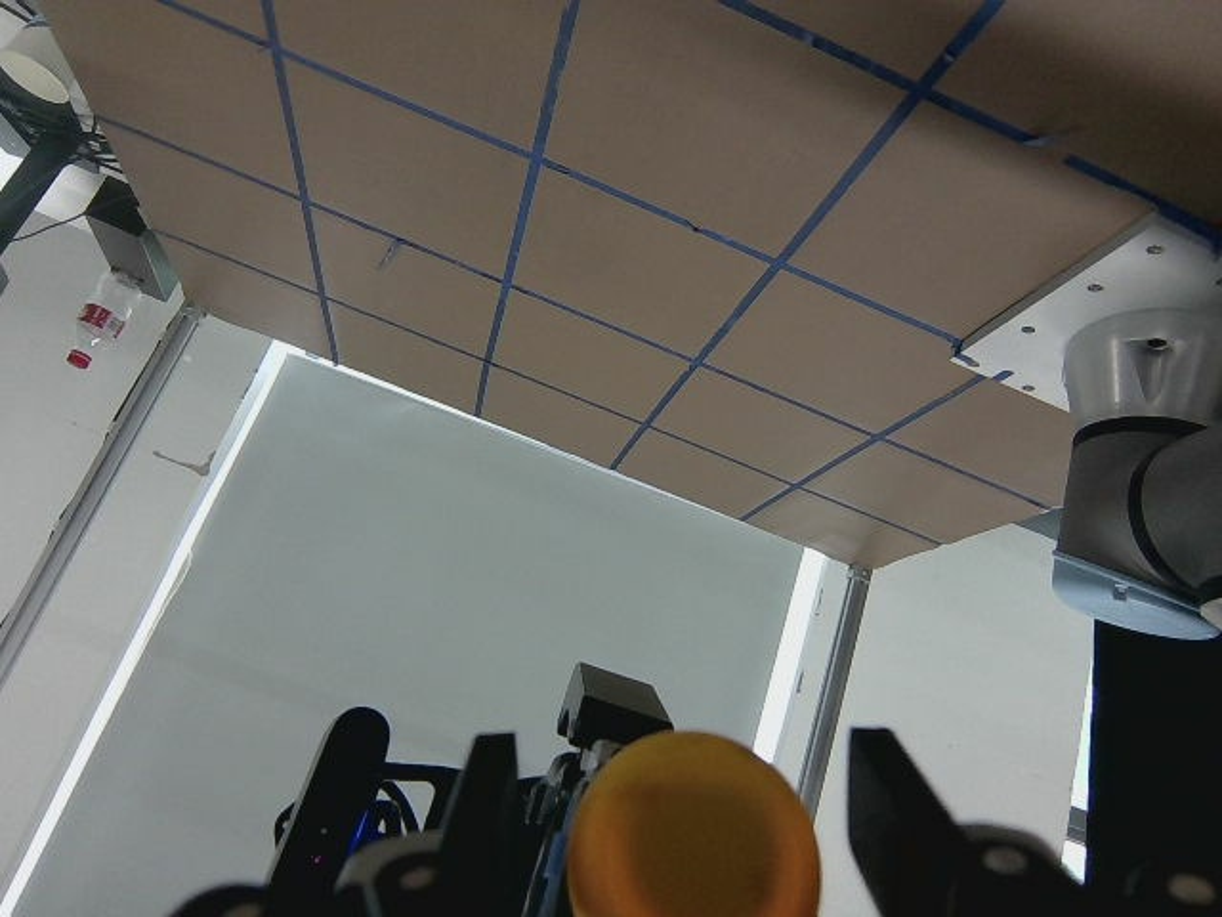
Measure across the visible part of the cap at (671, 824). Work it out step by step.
True size ≈ 3.8 cm
Edge pixels: (573, 824), (812, 824)
Size in pixels = 812 − 573 = 239 px
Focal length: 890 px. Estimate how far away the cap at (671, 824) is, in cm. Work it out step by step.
Distance = focal length × true size ÷ size in pixels = 890 × 3.8 ÷ 239 = 14.2 cm
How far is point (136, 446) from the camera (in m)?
1.32
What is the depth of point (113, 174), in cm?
121.2
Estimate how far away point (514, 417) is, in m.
1.40
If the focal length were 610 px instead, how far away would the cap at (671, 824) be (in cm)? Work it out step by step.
Distance = focal length × true size ÷ size in pixels = 610 × 3.8 ÷ 239 = 9.7 cm
